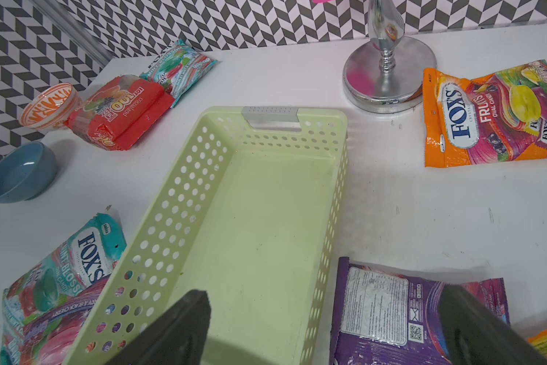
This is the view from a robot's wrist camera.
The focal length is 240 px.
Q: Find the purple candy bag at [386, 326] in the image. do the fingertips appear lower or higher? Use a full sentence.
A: The fingertips are higher in the image.
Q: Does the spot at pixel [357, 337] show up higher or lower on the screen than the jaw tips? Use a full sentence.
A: In the photo, the spot at pixel [357, 337] appears lower than the jaw tips.
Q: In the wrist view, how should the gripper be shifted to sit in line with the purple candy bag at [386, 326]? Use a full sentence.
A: Aiming the tool tip at the purple candy bag at [386, 326] without moving forward requires 7 cm right and 14 cm down.
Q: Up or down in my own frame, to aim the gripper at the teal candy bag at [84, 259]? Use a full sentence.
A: To aim directly at the teal candy bag at [84, 259], the end effector must shift, in its own frame, down.
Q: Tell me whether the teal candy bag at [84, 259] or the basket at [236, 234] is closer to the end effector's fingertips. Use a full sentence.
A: Weighing the teal candy bag at [84, 259] against the basket, the one closer to the hand is the basket.
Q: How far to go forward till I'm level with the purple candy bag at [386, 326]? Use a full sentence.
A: The remaining forward travel before the fingers are even with the purple candy bag at [386, 326] is 8 cm.
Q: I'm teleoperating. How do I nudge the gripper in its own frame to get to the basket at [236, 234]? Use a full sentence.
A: In the end effector's own frame, reaching the basket at [236, 234] takes a move of 10 cm left, 14 cm down and 18 cm forward.
